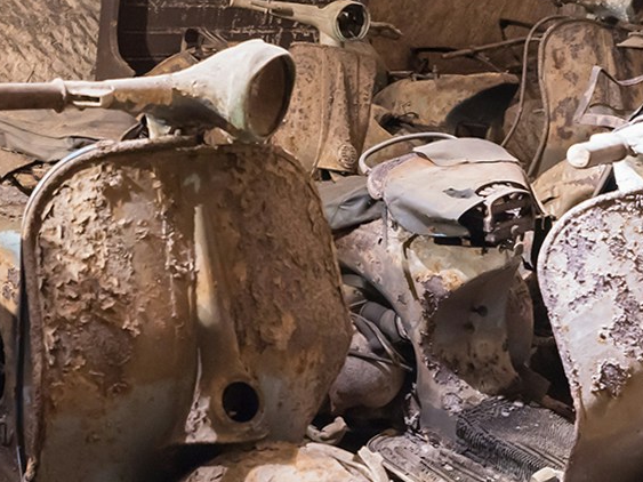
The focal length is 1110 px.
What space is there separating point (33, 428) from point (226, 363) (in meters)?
0.38

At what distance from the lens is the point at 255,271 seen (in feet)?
6.94

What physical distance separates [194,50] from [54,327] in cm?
281

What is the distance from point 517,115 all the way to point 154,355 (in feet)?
11.1

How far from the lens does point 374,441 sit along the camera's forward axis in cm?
329

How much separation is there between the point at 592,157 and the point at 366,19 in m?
2.04

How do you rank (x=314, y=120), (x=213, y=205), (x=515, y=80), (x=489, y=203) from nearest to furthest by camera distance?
(x=213, y=205) < (x=489, y=203) < (x=314, y=120) < (x=515, y=80)

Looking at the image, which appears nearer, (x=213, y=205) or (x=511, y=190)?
(x=213, y=205)

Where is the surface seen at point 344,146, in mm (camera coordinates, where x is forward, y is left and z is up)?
(4525, -86, 383)

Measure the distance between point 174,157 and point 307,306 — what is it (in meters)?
0.39

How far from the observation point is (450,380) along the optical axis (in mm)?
3300

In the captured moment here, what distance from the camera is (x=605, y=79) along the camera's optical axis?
16.1 ft

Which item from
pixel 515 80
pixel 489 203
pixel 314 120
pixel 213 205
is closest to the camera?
pixel 213 205

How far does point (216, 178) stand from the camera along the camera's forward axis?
6.89 ft

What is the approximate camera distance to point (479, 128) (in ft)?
18.3

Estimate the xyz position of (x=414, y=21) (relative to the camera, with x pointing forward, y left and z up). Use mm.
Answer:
(7364, -595, 1447)

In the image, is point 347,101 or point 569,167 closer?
point 569,167

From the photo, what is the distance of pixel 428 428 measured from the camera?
3312mm

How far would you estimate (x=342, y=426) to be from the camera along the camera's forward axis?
2.93 metres

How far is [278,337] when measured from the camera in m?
2.09

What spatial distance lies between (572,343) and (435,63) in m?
4.33

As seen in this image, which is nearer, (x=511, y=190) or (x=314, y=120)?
(x=511, y=190)

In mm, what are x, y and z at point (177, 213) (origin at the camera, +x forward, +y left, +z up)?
(2072, 273, 53)
